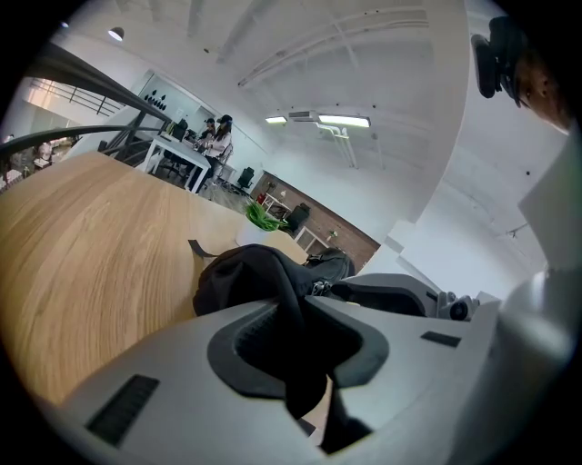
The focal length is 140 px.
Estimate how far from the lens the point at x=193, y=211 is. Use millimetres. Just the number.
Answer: 420
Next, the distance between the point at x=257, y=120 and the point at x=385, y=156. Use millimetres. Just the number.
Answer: 4881
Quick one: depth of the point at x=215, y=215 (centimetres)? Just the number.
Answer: 51.2
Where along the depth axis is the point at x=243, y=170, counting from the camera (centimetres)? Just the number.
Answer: 537.6
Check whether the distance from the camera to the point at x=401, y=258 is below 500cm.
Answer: Yes
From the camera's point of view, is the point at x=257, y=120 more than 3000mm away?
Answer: Yes
